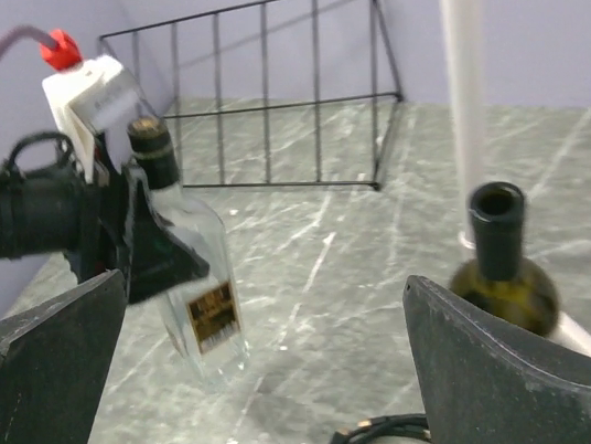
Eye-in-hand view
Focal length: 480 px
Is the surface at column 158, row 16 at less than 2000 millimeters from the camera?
Yes

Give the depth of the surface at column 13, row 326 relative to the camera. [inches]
3.8 inches or so.

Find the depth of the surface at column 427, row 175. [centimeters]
67.2 centimeters from the camera.

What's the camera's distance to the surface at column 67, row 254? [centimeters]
The camera is 32.8 centimeters from the surface at column 67, row 254.

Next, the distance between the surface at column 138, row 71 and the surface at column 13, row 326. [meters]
Best guess: 0.971 meters.

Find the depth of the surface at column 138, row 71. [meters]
The camera is 0.970 meters from the surface at column 138, row 71.

